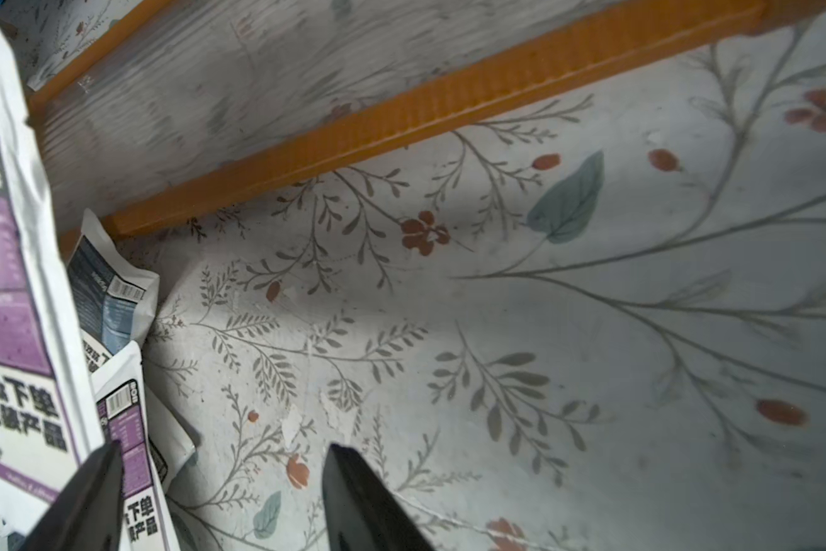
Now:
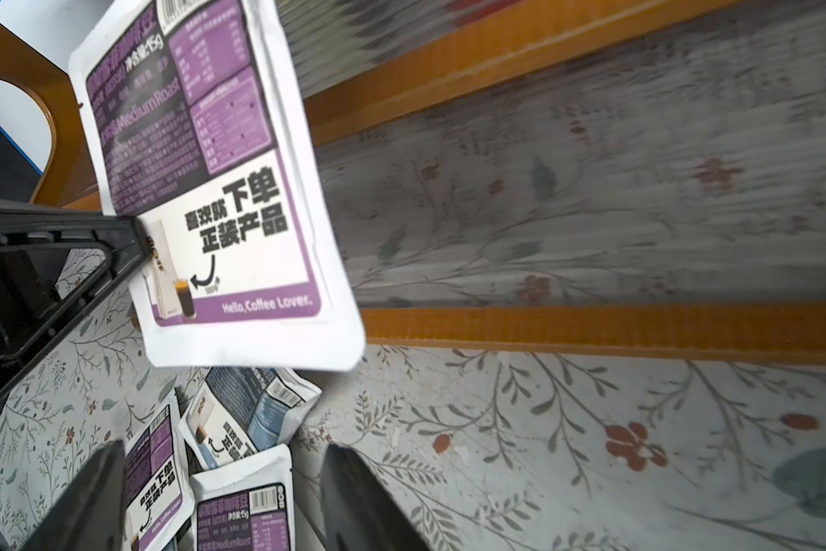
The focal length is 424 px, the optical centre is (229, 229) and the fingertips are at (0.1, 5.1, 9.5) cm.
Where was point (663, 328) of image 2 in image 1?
[429, 104]
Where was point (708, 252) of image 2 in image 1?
[474, 31]
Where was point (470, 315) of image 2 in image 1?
[277, 151]
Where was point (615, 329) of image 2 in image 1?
[393, 120]
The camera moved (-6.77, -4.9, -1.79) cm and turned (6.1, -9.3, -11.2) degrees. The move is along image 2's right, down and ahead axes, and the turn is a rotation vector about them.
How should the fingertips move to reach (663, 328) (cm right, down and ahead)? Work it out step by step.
Match in image 1: (429, 104)
Lens distortion: small, but non-square pixels can throw off triangulation
Estimated depth ≈ 17.7 cm
Right of the camera ≈ 18.2 cm
Down from the camera ≈ 3.9 cm
Offset = (right, down, depth) − fingertips = (18.2, 3.9, 17.7) − (0.1, 5.1, 9.5) = (18.1, -1.2, 8.2) cm
Is that point where the fingertips would close? no
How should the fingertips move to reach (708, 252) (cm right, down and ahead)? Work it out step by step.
Match in image 1: (474, 31)
Lens distortion: small, but non-square pixels can throw off triangulation
Estimated depth ≈ 19.5 cm
Right of the camera = (x − centre x) × depth / focal length = (708 − 229) × 19.5 / 424 = 22.0 cm
Down from the camera = (y − centre y) × depth / focal length = (252 − 229) × 19.5 / 424 = 1.1 cm
Offset = (right, down, depth) − fingertips = (22.0, 1.1, 19.5) − (0.1, 5.1, 9.5) = (21.9, -4.0, 10.0) cm
Is that point where the fingertips would close? no
